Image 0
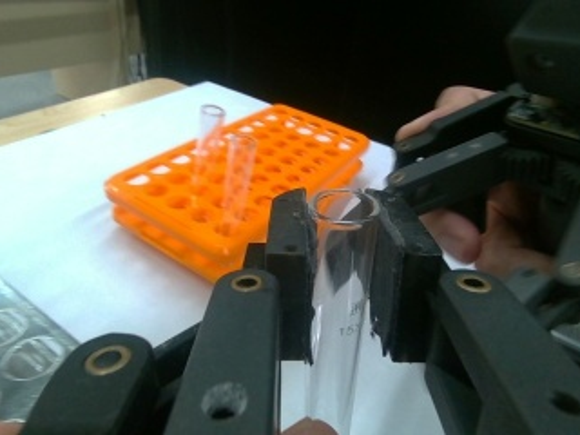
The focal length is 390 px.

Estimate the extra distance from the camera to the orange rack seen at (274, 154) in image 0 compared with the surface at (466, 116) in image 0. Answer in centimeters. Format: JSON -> {"result_cm": 19.7}
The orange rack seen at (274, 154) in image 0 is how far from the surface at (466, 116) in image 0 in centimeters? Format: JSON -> {"result_cm": 21.7}
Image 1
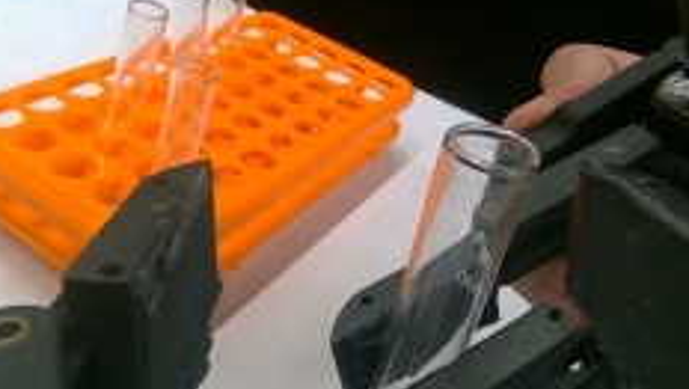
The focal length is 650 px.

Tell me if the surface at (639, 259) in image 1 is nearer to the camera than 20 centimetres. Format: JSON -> {"result": true}
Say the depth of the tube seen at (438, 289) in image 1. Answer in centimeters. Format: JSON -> {"result_cm": 11.1}
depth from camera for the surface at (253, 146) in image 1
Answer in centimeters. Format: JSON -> {"result_cm": 30.5}
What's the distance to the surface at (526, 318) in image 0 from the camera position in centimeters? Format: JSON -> {"result_cm": 6.2}
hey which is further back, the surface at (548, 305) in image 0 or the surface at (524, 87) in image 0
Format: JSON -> {"result": "surface at (524, 87) in image 0"}
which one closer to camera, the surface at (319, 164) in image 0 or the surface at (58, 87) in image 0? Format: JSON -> {"result": "surface at (319, 164) in image 0"}
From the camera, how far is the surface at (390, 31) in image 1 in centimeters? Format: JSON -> {"result_cm": 117.5}
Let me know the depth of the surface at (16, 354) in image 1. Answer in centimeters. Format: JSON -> {"result_cm": 6.5}
